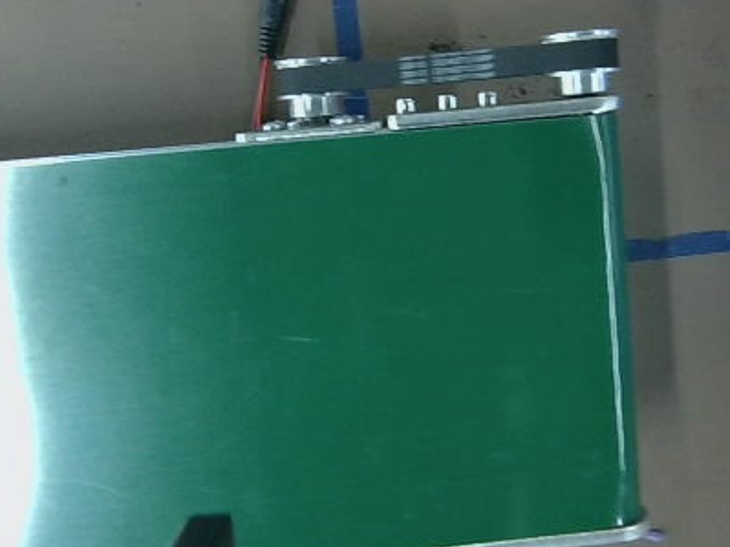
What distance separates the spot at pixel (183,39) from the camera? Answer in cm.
Looks like 34.3 cm.
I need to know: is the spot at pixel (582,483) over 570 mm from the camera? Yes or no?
no
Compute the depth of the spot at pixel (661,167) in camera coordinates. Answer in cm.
Looks like 35.1 cm.
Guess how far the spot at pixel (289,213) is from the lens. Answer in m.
It's roughly 0.288 m from the lens.
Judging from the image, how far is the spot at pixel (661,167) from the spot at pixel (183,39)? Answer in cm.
Roughly 20.6 cm.
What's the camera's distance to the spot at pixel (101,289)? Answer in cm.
I'd say 29.5 cm.
